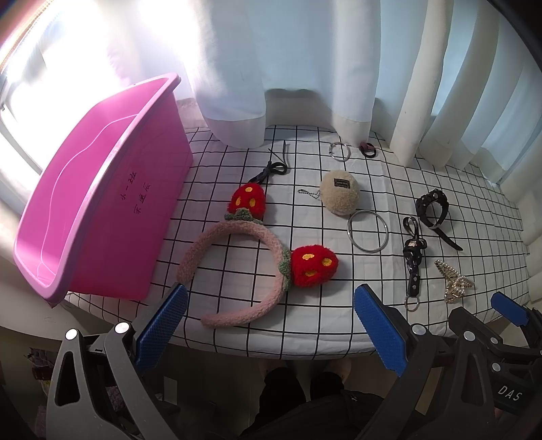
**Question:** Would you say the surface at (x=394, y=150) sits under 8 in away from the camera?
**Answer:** no

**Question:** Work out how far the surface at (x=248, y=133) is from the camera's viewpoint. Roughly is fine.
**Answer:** 37 cm

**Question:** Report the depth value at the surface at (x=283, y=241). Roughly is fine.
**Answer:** 31 cm

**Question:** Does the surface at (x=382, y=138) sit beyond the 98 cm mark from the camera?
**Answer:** no

